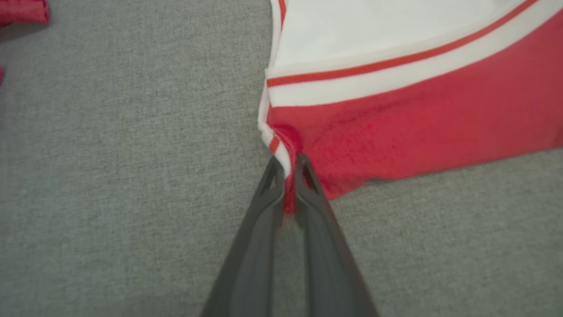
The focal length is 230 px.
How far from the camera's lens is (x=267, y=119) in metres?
0.107

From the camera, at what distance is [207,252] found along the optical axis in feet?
0.315

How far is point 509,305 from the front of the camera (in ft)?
0.293

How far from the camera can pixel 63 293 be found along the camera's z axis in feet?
0.311

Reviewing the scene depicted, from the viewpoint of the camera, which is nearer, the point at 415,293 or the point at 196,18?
the point at 415,293

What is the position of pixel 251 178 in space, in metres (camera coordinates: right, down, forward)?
(-0.013, 0.009, 0.101)

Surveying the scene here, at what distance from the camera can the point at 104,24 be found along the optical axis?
129 mm

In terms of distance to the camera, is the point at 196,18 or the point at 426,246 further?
the point at 196,18

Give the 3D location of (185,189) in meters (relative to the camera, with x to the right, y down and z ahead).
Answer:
(-0.043, 0.014, 0.101)

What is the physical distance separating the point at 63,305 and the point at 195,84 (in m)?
0.116

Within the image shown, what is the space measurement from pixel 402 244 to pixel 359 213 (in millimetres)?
21

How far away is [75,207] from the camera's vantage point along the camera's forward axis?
102mm

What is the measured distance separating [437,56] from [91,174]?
183 mm

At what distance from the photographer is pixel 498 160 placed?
0.325 ft

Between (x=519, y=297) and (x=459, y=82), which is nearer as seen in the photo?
(x=519, y=297)

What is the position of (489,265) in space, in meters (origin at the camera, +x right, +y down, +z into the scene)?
(0.086, 0.044, 0.091)

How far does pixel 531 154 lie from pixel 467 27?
2.89 inches

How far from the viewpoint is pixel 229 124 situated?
0.107m

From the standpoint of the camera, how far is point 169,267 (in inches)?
3.76

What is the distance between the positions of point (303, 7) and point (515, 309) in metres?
0.171

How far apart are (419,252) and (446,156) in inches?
1.74
